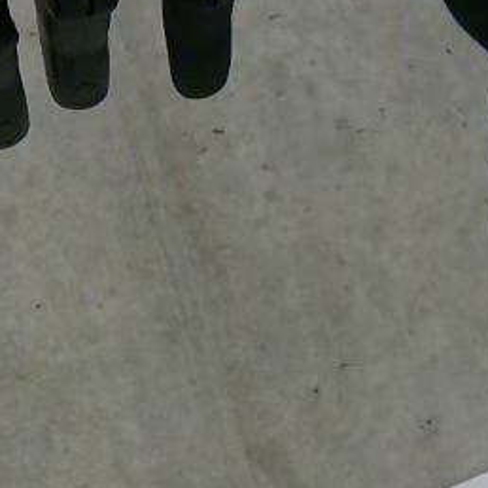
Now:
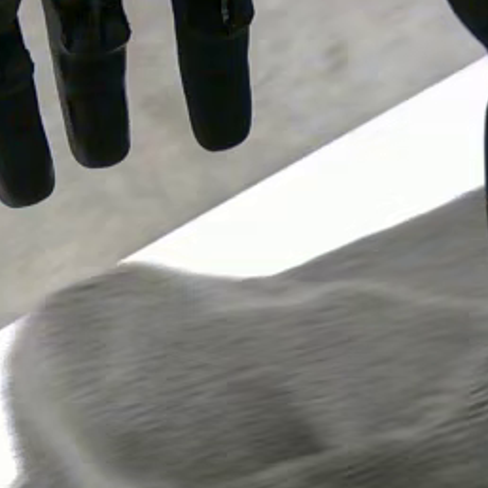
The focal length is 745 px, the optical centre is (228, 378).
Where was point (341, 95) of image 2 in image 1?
[429, 460]
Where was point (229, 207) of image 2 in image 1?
out of view
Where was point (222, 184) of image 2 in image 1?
out of view
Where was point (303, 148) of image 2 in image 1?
out of view
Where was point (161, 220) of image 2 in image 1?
out of view
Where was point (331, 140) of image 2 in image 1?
out of view
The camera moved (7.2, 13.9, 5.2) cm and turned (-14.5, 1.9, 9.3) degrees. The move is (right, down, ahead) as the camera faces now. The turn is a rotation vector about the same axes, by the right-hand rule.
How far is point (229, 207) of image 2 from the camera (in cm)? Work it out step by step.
Same point in image 1: out of view, so can't triangulate
Depth ≈ 71.9 cm
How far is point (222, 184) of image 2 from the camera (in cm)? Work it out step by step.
Same point in image 1: out of view, so can't triangulate
Depth ≈ 73.7 cm
